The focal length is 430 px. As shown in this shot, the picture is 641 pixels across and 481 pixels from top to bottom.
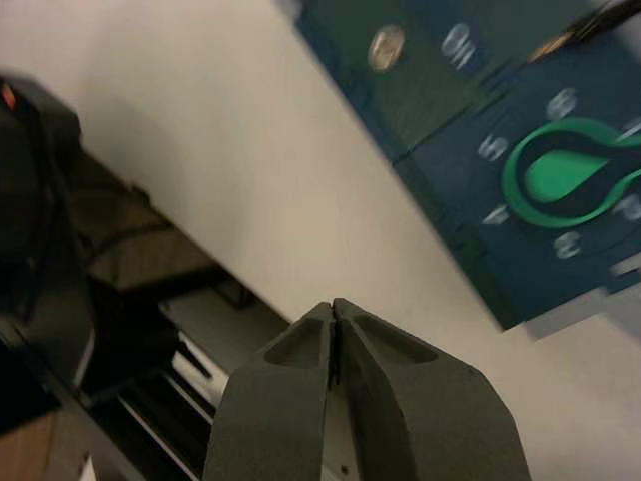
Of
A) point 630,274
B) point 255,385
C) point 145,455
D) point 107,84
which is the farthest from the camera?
point 107,84

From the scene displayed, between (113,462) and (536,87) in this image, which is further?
(113,462)

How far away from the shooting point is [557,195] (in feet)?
0.614

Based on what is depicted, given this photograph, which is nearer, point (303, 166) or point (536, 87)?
point (536, 87)

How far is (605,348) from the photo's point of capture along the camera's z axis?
0.886ft

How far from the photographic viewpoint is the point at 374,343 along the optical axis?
0.101 m

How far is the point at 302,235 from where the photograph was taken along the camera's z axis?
1.156 feet

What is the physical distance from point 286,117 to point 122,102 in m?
0.193

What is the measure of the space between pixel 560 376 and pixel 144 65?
0.435 m

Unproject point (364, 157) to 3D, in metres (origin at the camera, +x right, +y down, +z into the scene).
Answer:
(0.032, -0.062, 0.322)

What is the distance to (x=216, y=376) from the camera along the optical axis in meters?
0.504

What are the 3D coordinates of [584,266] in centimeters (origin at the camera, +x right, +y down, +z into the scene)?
(11.7, 1.1, 19.1)

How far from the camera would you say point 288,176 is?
1.152ft

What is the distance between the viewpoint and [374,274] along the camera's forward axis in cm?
33.0

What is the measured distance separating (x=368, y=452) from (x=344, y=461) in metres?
0.286

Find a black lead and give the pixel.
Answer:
(601, 27)

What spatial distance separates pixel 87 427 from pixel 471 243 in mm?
335

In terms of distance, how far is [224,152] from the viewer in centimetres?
37.6

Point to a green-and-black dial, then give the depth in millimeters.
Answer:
(560, 178), 186 millimeters
